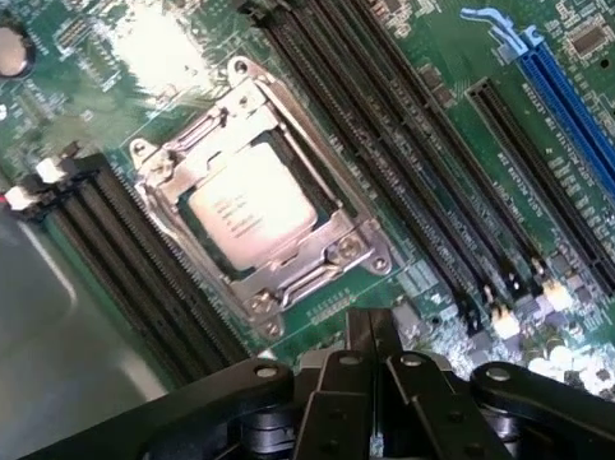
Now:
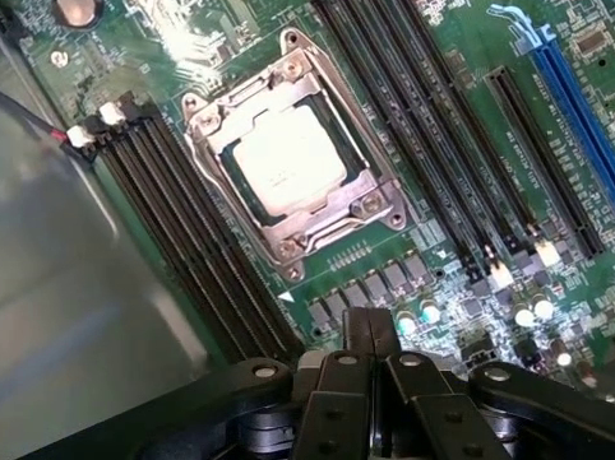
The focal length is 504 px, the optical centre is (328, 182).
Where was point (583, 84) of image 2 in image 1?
[584, 91]
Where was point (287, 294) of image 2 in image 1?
[268, 353]
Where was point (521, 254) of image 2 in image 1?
[525, 299]
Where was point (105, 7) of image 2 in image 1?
[37, 51]
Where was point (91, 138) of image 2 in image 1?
[34, 198]
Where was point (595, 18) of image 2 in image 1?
[591, 11]
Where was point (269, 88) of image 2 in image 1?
[222, 127]
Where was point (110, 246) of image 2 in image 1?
[70, 312]
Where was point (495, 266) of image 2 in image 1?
[498, 313]
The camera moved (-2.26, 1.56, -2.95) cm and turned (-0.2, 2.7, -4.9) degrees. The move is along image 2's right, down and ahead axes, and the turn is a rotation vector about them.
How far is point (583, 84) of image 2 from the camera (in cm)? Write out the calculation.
Match in image 1: (584, 91)
Lens distortion: small
Corrected for the turn = (584, 91) rotated by (0.2, -2.7, 4.9) degrees = (562, 112)
Shift in y = 112 - 84 = 28 px
Pixels from centre = 112 - 182 = -70 px
Depth = (focal length × move down - pixels from centre × move ahead) / shift = (504 × 1.56 - (-70) × (-2.95)) / 28 = (786.24 - 206.5) / 28 = 579.74 / 28 = 20.7 cm
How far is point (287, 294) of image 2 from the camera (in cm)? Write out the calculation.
Match in image 1: (268, 353)
Lens distortion: small
Corrected for the turn = (268, 353) rotated by (0.2, -2.7, 4.9) degrees = (229, 346)
Shift in x = 229 - 287 = -58 px
Pixels from centre = 229 - 328 = -99 px
Depth = (focal length × move right - pixels from centre × move ahead) / shift = (504 × (-2.26) - (-99) × (-2.95)) / (-58) = (-1139.04 - 292.05) / (-58) = -1431.09 / (-58) = 24.7 cm
